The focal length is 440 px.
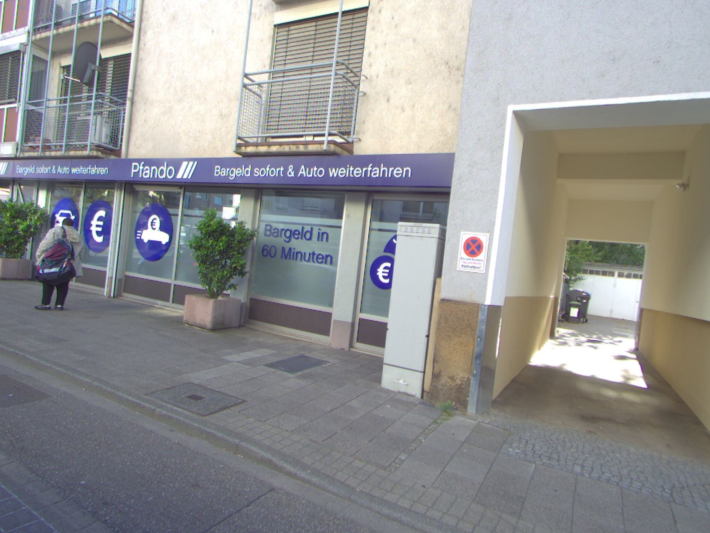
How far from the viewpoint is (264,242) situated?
816 cm

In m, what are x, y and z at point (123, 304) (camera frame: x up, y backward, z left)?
(-0.76, -9.01, 4.75)

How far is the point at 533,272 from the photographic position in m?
7.37

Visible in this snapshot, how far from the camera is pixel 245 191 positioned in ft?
26.4

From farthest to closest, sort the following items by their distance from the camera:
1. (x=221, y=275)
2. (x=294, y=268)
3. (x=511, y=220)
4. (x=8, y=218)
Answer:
(x=8, y=218) → (x=294, y=268) → (x=221, y=275) → (x=511, y=220)

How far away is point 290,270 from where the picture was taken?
756cm

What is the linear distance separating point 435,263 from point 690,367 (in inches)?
182

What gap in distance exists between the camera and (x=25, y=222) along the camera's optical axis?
1091 cm

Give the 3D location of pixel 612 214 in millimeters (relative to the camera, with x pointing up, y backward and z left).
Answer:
(1472, -12985, -7626)

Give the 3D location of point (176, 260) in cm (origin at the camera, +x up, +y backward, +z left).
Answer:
(13, -895, 363)

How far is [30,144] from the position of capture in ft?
35.8

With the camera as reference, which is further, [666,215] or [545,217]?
[666,215]

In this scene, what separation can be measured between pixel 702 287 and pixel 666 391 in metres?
1.99

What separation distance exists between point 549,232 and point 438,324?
541 centimetres

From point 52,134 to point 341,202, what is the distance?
807cm

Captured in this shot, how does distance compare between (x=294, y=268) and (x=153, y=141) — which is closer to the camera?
(x=294, y=268)

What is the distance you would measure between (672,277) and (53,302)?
37.1 ft

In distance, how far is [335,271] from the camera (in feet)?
23.7

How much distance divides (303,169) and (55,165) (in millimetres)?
6988

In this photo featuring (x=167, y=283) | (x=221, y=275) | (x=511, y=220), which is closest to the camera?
(x=511, y=220)

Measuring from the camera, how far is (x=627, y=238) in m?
12.7

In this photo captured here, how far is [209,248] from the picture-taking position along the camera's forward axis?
710 cm

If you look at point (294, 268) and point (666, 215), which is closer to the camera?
point (294, 268)
